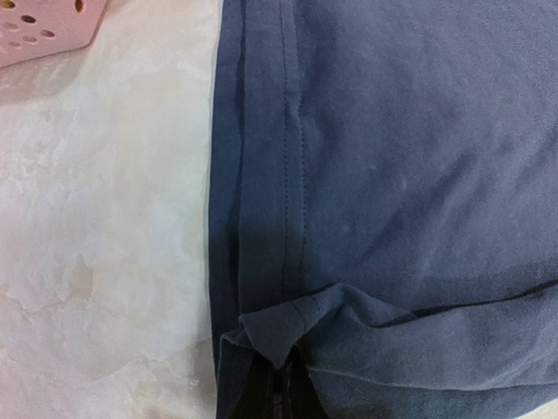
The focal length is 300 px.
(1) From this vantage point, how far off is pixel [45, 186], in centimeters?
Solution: Approximately 11.8 centimeters.
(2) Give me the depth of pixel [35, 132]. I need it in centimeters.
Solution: Roughly 12.1 centimeters from the viewpoint.
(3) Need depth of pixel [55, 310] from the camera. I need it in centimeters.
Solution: I'd say 11.2 centimeters.
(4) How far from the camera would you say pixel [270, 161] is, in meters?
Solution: I'd say 0.111 meters.
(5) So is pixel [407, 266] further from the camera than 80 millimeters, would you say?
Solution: Yes
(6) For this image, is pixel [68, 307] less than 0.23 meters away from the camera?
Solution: Yes
